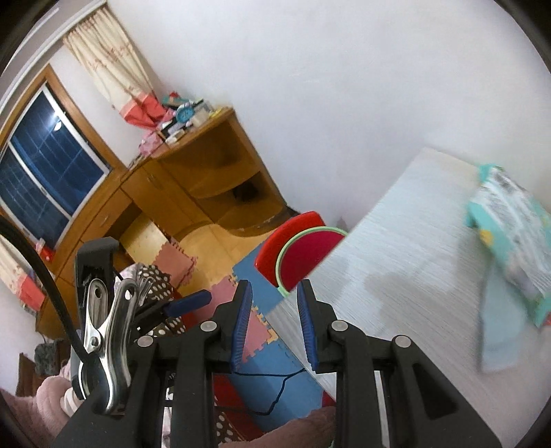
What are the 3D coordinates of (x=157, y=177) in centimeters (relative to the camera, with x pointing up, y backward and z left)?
(36.8, -126.9, 81.3)

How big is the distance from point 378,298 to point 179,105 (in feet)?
4.519

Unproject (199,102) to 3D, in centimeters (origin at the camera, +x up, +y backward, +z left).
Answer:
(70.1, -95.9, 41.5)

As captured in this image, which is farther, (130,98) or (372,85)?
(130,98)

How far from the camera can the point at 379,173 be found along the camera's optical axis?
455mm

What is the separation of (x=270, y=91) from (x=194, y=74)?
596mm

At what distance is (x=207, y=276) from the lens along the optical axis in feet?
4.446

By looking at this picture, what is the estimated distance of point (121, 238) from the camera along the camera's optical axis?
1748 mm

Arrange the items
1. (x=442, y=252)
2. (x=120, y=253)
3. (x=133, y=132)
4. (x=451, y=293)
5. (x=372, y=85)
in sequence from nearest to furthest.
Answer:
1. (x=451, y=293)
2. (x=442, y=252)
3. (x=372, y=85)
4. (x=133, y=132)
5. (x=120, y=253)

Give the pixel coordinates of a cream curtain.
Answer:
[110, 58]

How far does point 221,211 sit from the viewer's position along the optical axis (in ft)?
4.795

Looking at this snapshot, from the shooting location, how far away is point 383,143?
37.6 centimetres

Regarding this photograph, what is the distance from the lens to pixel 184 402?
41 millimetres

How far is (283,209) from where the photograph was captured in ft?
4.205

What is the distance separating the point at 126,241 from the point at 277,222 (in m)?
1.574

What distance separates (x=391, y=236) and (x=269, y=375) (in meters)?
0.896

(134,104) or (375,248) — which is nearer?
(375,248)

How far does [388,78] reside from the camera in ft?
0.810
